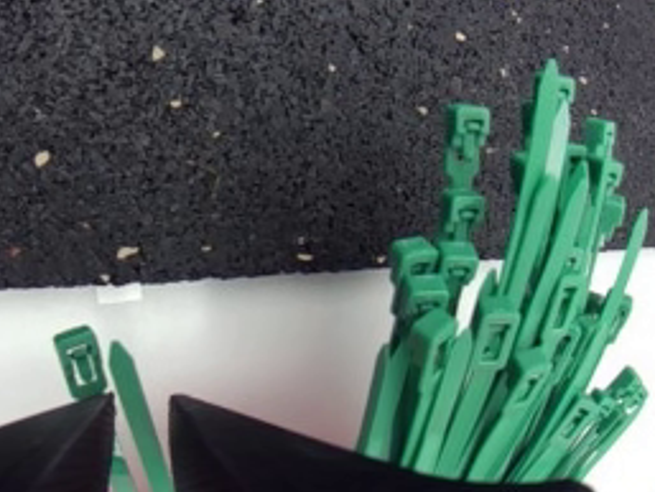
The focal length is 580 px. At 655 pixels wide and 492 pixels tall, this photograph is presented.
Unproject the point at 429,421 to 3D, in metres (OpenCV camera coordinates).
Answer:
(0.022, 0.035, 0.115)

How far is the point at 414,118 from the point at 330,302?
70 millimetres

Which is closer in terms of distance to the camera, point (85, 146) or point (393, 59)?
point (85, 146)

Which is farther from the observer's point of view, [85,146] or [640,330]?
[640,330]

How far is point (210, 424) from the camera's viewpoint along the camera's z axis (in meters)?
0.080

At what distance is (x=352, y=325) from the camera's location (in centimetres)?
21.0

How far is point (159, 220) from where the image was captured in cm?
16.7

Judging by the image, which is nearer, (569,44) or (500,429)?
(500,429)

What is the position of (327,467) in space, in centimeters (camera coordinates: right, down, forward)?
(0.1, 2.5, 6.4)

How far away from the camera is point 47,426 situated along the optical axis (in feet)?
0.236

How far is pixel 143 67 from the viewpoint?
159 millimetres

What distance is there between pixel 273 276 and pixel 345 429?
70mm

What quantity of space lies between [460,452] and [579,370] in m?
0.036

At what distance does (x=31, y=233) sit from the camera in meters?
0.152

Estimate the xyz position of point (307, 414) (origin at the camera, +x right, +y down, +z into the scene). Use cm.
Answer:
(-0.6, 6.2, 20.9)

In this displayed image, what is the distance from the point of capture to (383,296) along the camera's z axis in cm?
21.2

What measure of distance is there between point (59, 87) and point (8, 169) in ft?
0.093

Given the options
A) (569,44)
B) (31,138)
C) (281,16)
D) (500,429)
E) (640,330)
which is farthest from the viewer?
(640,330)

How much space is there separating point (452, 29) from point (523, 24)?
38 mm

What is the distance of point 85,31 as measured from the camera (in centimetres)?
15.0

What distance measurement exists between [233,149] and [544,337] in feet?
0.345

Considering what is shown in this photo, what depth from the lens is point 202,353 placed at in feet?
0.621

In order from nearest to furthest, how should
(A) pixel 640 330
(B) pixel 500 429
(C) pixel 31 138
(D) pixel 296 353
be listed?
(B) pixel 500 429 < (C) pixel 31 138 < (D) pixel 296 353 < (A) pixel 640 330
